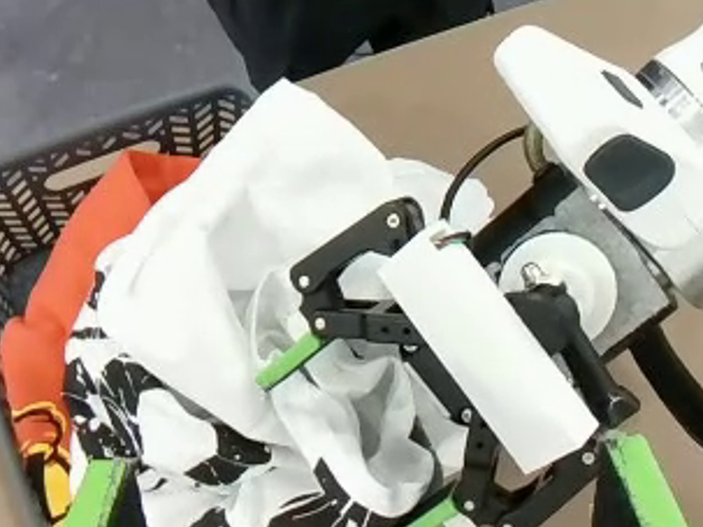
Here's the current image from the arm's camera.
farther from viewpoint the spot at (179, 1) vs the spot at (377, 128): the spot at (179, 1)
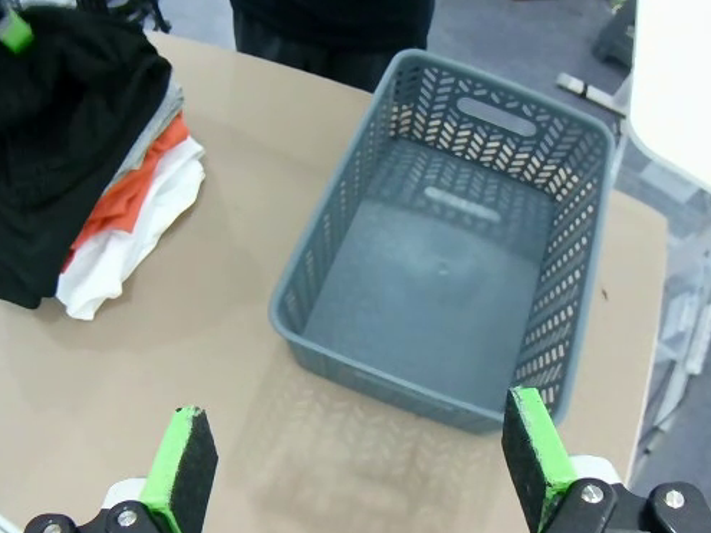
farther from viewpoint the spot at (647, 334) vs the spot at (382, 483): the spot at (647, 334)
